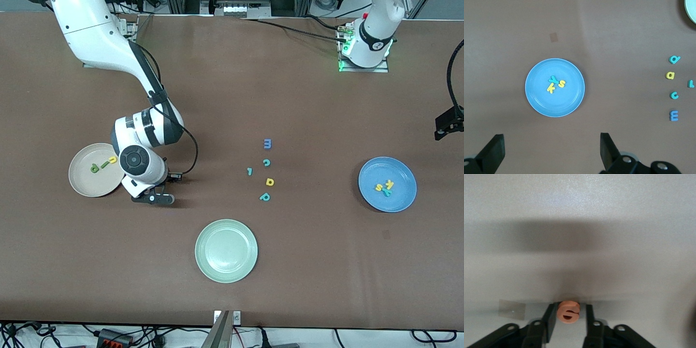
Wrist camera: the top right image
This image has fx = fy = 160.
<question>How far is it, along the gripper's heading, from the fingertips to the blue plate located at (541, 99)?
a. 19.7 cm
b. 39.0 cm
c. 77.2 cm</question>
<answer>b. 39.0 cm</answer>
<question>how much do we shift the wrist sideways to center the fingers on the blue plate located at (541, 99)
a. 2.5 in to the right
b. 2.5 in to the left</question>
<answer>b. 2.5 in to the left</answer>
